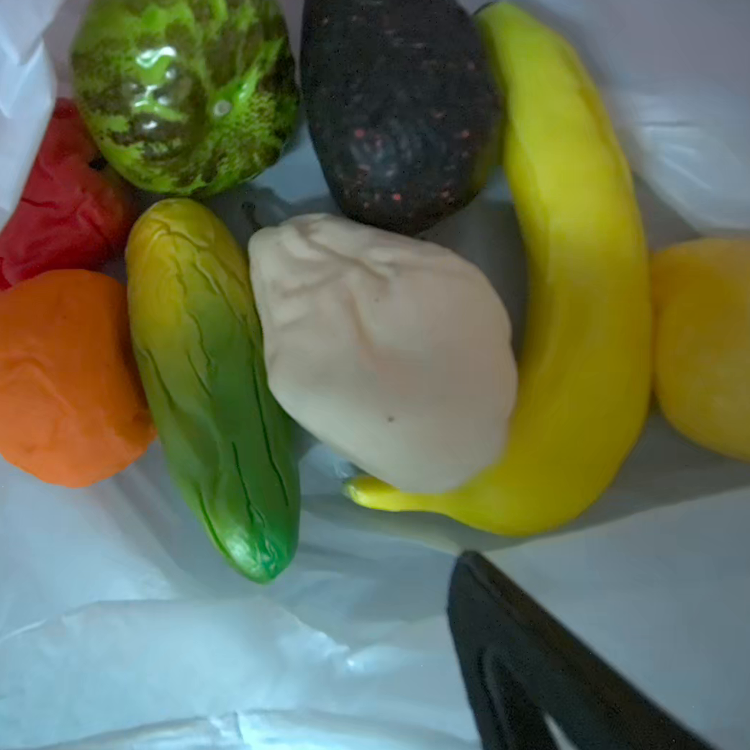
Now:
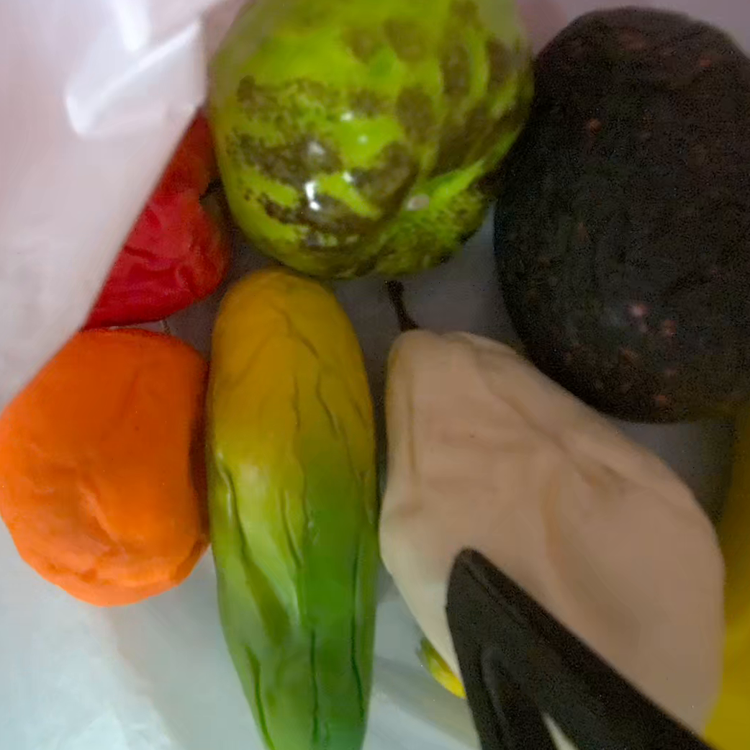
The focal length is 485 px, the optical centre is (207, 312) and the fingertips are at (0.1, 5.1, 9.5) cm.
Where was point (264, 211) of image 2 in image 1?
[113, 142]
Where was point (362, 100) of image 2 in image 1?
[143, 40]
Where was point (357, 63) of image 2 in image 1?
[134, 18]
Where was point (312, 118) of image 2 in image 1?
[117, 62]
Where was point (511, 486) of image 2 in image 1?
[329, 307]
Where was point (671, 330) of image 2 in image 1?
[381, 140]
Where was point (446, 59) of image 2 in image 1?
out of view
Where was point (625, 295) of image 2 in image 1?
[351, 126]
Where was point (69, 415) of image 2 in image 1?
[14, 324]
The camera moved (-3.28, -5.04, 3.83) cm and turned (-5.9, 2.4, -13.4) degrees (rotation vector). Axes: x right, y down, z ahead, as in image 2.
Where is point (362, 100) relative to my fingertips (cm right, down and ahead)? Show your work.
In image 1: (143, 40)
Lens distortion: small
Corrected for the turn = (143, 40) rotated by (5.9, -2.4, 13.4) degrees = (193, -41)
Disparity in x = 193 - 362 = -169 px
Pixels from centre = 193 - 207 = -14 px
Depth = (focal length * move right - pixels from centre * move ahead) / disparity = (485 * (-3.28) - (-14) * 3.83) / (-169) = (-1590.8 - (-53.62)) / (-169) = -1537.18 / (-169) = 9.1 cm
Right of the camera: about 2.9 cm
Down from the camera: about -3.7 cm
Offset = (right, down, depth) - fingertips = (2.9, -3.7, 9.1) - (0.1, 5.1, 9.5) = (2.8, -8.8, -0.4) cm
Would the fingertips close on that exact spot? no
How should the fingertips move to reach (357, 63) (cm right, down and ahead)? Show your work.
In image 1: (134, 18)
Lens distortion: small
Corrected for the turn = (134, 18) rotated by (5.9, -2.4, 13.4) degrees = (189, -69)
Disparity in x = 189 - 357 = -168 px
Pixels from centre = 189 - 207 = -18 px
Depth = (focal length * move right - pixels from centre * move ahead) / disparity = (485 * (-3.28) - (-18) * 3.83) / (-168) = (-1590.8 - (-68.94)) / (-168) = -1521.86 / (-168) = 9.1 cm
Right of the camera: about 2.8 cm
Down from the camera: about -4.3 cm
Offset = (right, down, depth) - fingertips = (2.8, -4.3, 9.1) - (0.1, 5.1, 9.5) = (2.7, -9.4, -0.4) cm
Would the fingertips close on that exact spot? no
